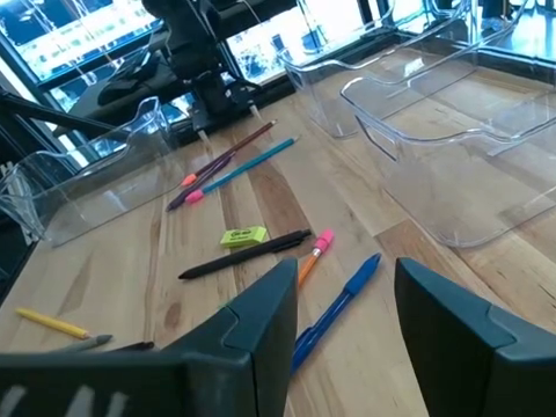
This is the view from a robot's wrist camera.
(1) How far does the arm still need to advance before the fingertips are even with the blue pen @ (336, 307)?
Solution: approx. 14 cm
